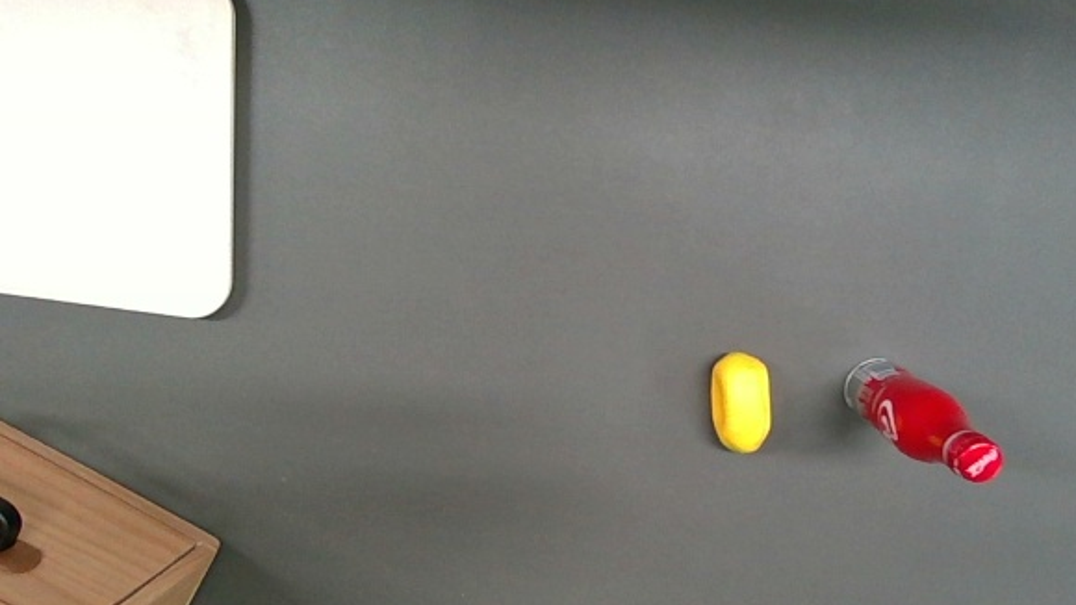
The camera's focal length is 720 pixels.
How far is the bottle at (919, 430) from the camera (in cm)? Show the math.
Actual span ≈ 4.9 cm
Endpoints: (907, 453), (942, 391)
Span in pixels = √((942 − 907)² + (453 − 391)²) = 71 px
Distance from the camera = focal length × actual span ÷ span in pixels = 720 × 4.9 ÷ 71 = 49.7 cm
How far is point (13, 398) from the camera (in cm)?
60.4
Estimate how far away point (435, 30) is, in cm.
53.8
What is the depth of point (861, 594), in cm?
64.0
